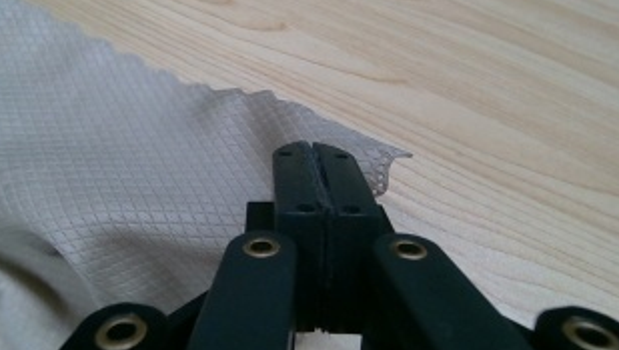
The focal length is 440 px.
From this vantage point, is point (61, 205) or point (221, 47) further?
point (221, 47)

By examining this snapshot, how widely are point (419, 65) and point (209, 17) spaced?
0.106m

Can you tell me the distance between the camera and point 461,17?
0.762 ft

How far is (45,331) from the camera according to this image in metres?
0.117

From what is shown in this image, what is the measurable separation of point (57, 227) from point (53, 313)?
0.082 feet

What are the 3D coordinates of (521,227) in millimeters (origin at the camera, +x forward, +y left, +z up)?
(171, -80, -20)

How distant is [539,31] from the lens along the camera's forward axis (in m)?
0.232

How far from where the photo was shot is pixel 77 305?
4.94 inches

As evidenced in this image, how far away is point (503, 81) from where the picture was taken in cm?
21.0

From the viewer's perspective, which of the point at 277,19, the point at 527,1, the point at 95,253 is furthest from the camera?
the point at 527,1

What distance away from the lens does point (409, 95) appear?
7.89 inches

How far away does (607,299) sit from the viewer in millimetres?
160

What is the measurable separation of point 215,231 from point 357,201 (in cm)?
6.5

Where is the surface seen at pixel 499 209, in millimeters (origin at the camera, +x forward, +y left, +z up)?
(175, -73, -13)

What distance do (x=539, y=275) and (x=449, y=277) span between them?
0.113 metres

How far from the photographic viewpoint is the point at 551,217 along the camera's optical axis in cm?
17.5

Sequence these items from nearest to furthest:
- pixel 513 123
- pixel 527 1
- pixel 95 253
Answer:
1. pixel 95 253
2. pixel 513 123
3. pixel 527 1

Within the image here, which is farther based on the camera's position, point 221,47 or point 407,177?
point 221,47

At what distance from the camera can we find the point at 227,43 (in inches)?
8.12

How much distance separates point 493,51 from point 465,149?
65mm

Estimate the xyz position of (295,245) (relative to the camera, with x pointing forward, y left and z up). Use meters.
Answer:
(0.074, 0.002, -0.012)

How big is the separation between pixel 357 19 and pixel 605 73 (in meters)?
0.122

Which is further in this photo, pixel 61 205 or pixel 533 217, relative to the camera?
pixel 533 217
